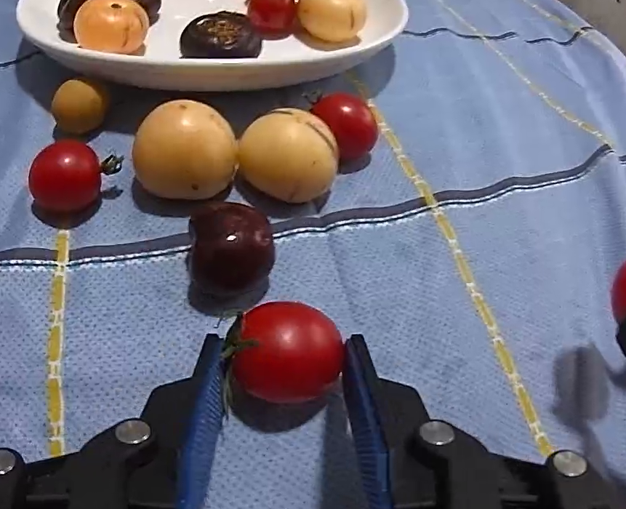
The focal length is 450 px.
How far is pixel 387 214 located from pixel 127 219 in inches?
4.23

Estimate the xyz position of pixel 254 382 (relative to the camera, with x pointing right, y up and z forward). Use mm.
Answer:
(-15, -34, 114)

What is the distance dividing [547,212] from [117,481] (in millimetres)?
218

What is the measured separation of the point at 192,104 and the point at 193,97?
0.062 m

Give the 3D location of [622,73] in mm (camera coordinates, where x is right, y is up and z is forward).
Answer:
(302, 168, 328)

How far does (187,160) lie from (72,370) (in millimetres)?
84

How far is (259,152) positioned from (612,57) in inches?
15.73

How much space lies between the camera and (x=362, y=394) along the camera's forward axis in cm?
9.6

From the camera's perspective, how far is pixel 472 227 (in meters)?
0.192

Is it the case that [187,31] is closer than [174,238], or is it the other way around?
[174,238]

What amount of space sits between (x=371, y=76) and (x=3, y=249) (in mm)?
220

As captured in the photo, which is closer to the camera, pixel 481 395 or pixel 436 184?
pixel 481 395

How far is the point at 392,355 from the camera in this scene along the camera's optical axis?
0.486ft

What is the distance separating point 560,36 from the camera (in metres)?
0.378

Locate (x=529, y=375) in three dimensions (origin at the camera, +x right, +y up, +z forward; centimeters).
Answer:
(8.2, -4.6, 15.0)

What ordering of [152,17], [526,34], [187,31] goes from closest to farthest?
[187,31], [152,17], [526,34]

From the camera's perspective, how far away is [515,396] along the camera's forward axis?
0.145 meters

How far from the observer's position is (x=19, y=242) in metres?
0.147

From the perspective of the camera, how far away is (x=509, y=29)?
0.354 meters

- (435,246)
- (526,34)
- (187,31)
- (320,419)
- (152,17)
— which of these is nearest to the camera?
(320,419)

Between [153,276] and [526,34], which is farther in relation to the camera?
[526,34]

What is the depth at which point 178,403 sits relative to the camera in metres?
0.088

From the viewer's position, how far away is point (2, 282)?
0.136 meters
